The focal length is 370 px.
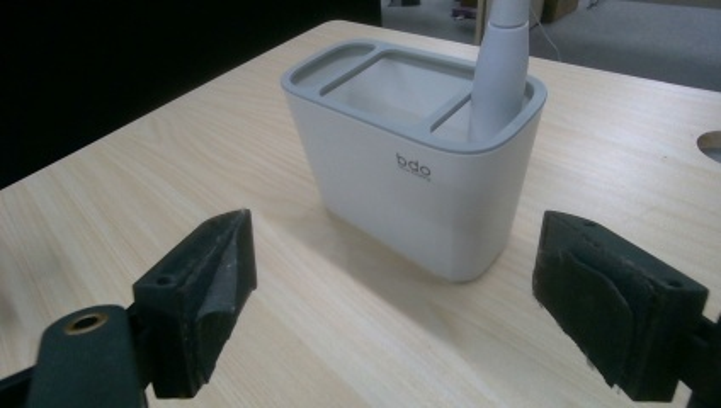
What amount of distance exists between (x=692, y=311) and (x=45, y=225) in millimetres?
454

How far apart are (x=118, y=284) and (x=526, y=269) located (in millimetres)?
299

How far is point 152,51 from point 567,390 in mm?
796

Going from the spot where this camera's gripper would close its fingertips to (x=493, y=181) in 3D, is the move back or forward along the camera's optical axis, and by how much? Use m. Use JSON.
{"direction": "forward", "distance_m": 0.064}

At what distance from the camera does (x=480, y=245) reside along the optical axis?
0.214 meters

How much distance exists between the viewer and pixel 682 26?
200.7cm

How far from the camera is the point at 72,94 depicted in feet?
1.886

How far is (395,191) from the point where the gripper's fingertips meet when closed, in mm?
99

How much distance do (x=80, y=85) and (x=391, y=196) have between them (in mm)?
620

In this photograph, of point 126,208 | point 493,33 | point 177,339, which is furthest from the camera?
point 126,208

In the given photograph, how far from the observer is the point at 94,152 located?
1.405 ft

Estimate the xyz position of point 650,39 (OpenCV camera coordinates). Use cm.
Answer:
(154.8, -87.3, 195.5)

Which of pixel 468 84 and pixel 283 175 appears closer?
pixel 468 84

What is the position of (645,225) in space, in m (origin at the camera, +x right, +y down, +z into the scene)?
(0.199, 0.015, 0.256)

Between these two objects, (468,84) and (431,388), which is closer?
(431,388)

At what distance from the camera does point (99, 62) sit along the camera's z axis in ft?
1.986

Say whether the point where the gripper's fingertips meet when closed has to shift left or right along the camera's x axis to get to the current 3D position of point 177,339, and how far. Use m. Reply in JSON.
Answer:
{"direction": "left", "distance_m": 0.041}

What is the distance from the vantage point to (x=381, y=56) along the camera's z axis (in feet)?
0.819

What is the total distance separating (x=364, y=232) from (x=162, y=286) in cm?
22.1

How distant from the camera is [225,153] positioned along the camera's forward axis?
0.385 meters

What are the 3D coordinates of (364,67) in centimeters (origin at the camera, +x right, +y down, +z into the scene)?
(0.3, -9.0, 24.5)

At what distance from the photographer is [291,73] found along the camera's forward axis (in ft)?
0.775

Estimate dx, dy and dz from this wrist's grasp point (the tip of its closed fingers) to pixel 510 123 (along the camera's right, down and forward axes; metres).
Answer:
(0.060, -0.043, 0.057)

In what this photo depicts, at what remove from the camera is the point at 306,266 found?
0.885 feet

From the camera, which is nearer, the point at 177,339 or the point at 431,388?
the point at 177,339

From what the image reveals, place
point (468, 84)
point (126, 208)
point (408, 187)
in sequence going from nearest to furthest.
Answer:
point (408, 187) → point (468, 84) → point (126, 208)

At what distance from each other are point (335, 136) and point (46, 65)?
57.3 cm
